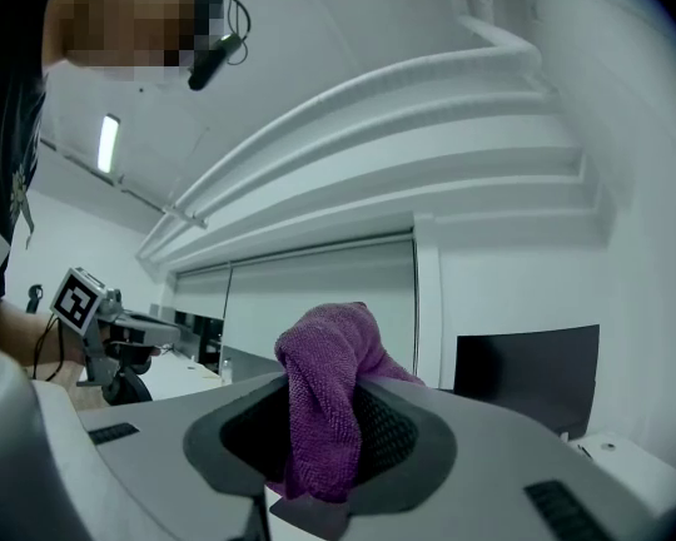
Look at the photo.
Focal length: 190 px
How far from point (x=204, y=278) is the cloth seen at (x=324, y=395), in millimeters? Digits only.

2508

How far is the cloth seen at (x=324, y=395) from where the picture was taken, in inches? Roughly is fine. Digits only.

3

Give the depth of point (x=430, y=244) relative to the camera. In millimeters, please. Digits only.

832

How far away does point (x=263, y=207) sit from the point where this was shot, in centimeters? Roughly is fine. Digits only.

127

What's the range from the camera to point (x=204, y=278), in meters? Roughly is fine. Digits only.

1.99

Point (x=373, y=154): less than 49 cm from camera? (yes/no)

No.

